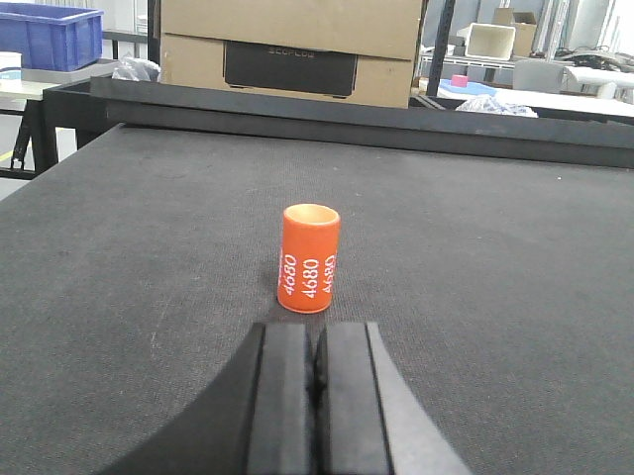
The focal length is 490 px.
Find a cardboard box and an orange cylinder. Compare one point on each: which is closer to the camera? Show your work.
Cardboard box: at (291, 45), depth ≈ 86.9 cm
Orange cylinder: at (308, 257), depth ≈ 37.6 cm
Compare the depths: 37.6 < 86.9
Closer to the camera: orange cylinder
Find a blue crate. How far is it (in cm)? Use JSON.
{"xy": [49, 35], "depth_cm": 131.4}
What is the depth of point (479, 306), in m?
0.43
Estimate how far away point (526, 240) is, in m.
0.58
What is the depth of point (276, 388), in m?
0.08
